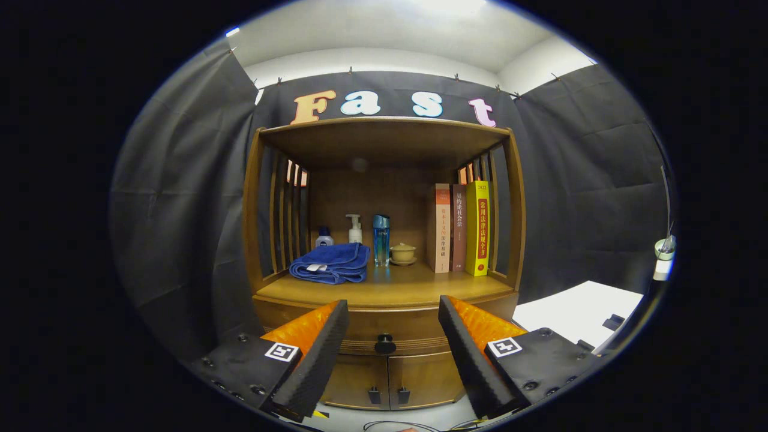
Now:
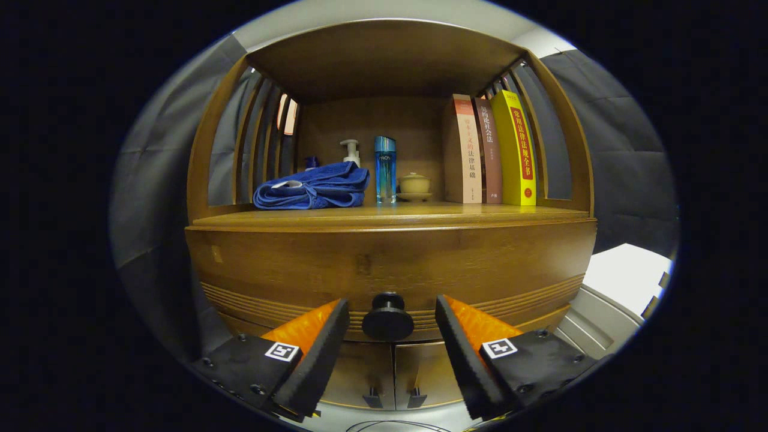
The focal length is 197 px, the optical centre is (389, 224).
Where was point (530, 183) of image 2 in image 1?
[483, 261]
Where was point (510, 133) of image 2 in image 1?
[474, 221]
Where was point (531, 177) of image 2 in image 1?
[485, 256]
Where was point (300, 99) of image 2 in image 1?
[309, 167]
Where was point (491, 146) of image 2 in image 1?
[460, 230]
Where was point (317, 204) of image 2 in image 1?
[340, 282]
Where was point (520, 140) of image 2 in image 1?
[480, 229]
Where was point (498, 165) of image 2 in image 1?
[464, 243]
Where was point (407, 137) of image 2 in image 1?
[399, 210]
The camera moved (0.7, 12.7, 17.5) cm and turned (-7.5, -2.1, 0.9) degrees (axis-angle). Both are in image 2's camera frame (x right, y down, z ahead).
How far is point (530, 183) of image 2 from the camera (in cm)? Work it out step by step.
Match in image 1: (483, 261)
Lens distortion: too large to triangulate
Estimated depth ≈ 27.6 cm
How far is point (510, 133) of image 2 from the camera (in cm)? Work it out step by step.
Match in image 1: (474, 221)
Lens distortion: too large to triangulate
Estimated depth ≈ 27.6 cm
